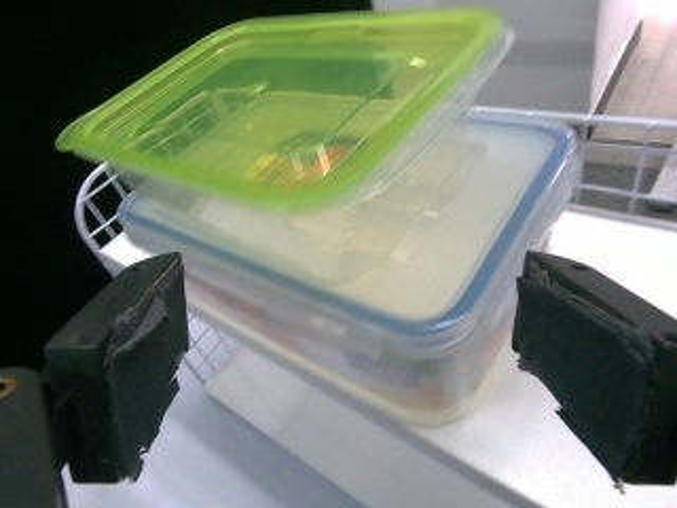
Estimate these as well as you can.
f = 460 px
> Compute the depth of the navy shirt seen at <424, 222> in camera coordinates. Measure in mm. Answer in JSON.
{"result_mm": null}
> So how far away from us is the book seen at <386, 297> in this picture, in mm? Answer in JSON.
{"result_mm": null}
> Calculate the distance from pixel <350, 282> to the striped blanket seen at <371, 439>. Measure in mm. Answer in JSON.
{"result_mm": null}
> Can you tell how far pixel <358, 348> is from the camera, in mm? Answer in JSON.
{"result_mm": 157}
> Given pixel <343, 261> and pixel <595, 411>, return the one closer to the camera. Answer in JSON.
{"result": "pixel <595, 411>"}
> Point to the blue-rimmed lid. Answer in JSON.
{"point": [426, 286]}
